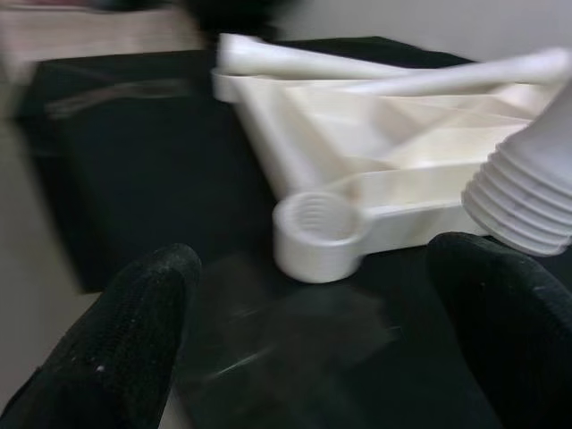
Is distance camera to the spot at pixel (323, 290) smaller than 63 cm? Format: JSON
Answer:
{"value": true}
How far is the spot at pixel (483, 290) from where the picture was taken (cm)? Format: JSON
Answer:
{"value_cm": 7.7}
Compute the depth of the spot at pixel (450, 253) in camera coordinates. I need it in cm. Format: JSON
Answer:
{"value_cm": 9.1}
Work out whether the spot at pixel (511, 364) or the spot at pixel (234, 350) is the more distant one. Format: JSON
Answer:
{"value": "spot at pixel (234, 350)"}
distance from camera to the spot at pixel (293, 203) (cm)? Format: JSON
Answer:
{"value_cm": 24.4}
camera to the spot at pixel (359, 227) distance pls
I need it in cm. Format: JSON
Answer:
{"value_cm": 24.1}
